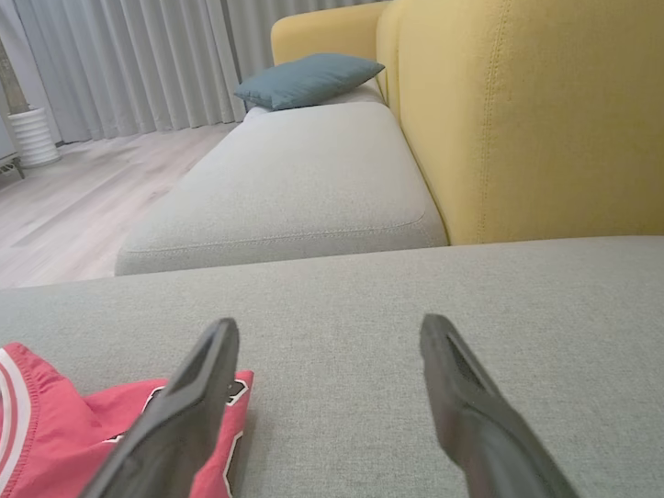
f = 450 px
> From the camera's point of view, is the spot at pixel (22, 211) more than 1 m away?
yes
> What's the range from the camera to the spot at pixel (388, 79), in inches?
~71.6 in
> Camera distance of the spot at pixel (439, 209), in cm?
~81.5 cm
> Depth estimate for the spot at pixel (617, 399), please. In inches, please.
~11.5 in
